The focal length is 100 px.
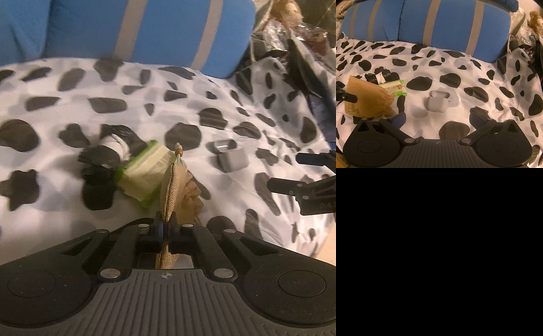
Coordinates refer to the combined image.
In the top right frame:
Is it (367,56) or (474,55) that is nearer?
(367,56)

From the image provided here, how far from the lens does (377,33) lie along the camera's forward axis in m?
0.434

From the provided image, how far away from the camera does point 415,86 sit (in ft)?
0.972

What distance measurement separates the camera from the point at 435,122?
0.740ft

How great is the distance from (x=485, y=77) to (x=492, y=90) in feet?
0.239

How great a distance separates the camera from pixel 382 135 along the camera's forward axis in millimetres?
55

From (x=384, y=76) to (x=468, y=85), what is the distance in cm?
27.6

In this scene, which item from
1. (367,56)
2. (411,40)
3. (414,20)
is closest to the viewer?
(367,56)

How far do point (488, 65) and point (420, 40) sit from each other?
1.238ft

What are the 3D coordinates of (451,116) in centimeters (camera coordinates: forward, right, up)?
(24.0, 3.5, -6.7)

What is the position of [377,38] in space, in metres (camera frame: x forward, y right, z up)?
(0.459, -0.381, 0.328)

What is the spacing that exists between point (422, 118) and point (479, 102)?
17.4cm

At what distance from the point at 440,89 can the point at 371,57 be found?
343 mm

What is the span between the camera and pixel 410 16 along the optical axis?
0.384 meters

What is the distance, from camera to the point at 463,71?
1.127ft

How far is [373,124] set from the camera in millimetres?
70

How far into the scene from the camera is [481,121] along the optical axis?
94 mm

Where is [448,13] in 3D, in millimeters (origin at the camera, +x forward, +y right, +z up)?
(351, 49, 359)

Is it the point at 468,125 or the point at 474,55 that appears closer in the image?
the point at 468,125

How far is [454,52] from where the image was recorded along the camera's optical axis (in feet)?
1.458

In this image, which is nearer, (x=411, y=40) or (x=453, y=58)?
(x=453, y=58)

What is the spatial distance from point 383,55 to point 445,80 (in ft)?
1.023

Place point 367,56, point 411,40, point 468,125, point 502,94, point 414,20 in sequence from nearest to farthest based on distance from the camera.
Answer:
1. point 468,125
2. point 502,94
3. point 367,56
4. point 414,20
5. point 411,40
